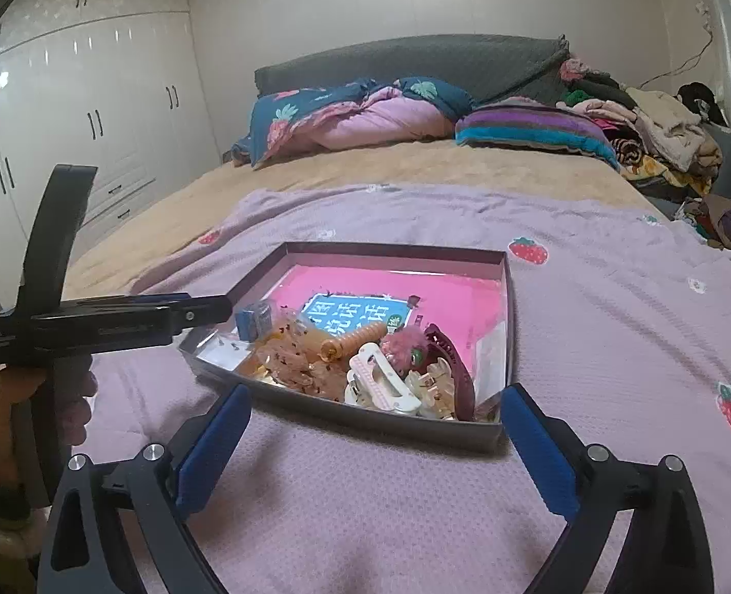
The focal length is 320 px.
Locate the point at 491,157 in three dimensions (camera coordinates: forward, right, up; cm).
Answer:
(84.4, 38.4, 42.9)

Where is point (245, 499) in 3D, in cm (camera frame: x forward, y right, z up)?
(18.4, -8.9, -14.8)

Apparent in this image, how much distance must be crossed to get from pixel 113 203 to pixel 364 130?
1.88m

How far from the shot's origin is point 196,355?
0.966 ft

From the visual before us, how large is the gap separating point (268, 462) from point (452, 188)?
593 millimetres

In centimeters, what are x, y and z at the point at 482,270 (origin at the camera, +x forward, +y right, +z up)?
(35.6, 13.9, 3.2)

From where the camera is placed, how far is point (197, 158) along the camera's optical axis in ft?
7.67

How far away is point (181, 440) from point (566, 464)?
106mm

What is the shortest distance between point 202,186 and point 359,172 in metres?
0.83

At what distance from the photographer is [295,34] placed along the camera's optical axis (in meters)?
1.71

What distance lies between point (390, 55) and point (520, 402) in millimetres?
2169

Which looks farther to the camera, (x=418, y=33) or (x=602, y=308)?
(x=418, y=33)

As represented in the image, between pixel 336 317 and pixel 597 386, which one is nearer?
pixel 597 386

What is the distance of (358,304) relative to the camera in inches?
13.74

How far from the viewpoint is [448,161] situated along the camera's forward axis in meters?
0.84

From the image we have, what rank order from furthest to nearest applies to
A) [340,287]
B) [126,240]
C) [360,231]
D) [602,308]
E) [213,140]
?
[213,140] > [126,240] > [360,231] > [340,287] > [602,308]

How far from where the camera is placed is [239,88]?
6.856 feet

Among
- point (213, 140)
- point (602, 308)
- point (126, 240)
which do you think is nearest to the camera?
point (602, 308)

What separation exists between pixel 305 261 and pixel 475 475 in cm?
35.5

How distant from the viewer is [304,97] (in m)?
1.17

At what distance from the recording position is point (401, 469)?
0.638 ft

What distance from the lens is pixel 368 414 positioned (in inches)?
7.99

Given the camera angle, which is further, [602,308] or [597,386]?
[602,308]
